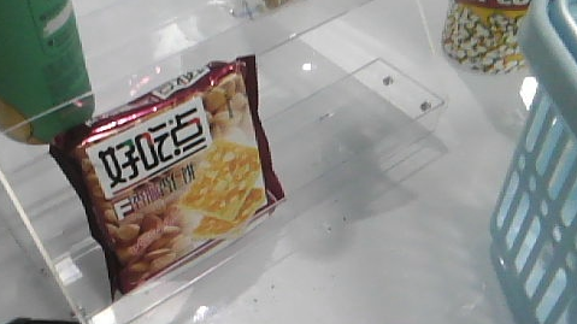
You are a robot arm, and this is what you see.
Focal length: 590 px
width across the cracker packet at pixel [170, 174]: 14 centimeters
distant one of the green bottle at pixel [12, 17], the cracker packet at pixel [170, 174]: the cracker packet
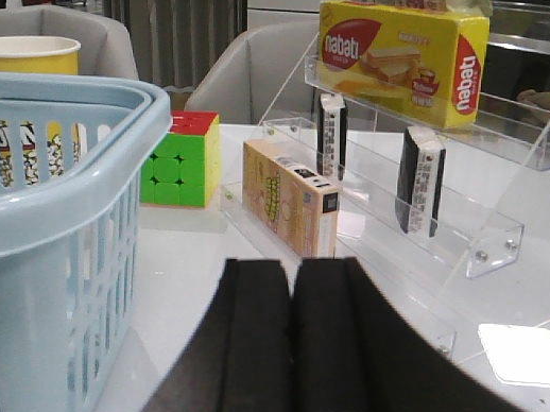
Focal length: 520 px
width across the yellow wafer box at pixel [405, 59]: 9 centimeters
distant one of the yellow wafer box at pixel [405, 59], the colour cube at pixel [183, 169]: the colour cube
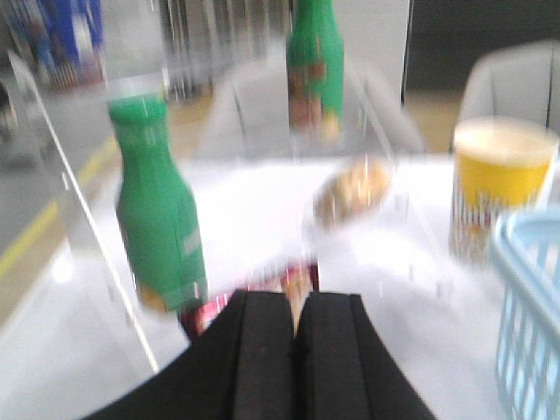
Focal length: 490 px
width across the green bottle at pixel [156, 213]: 6 centimeters
